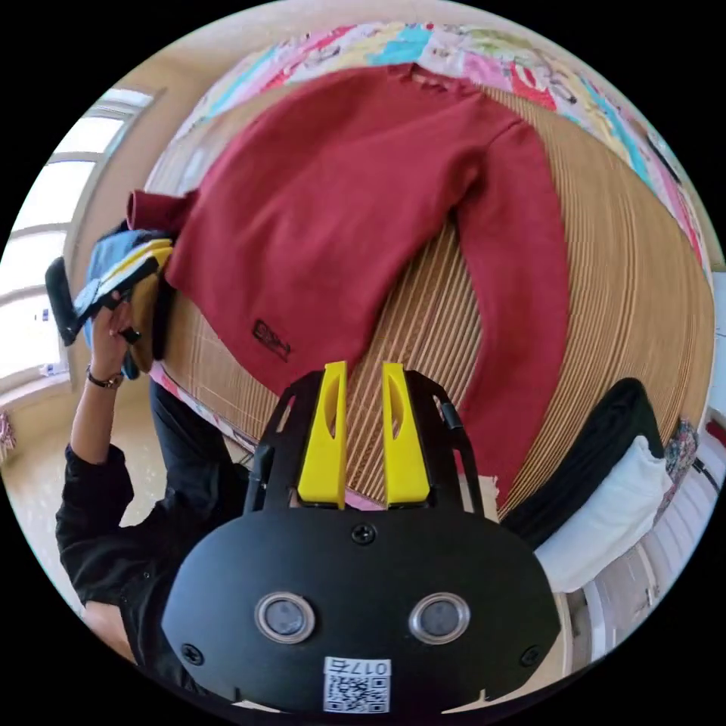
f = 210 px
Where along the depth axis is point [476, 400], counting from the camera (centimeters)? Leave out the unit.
29.8
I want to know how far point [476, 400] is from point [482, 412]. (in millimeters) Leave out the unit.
24
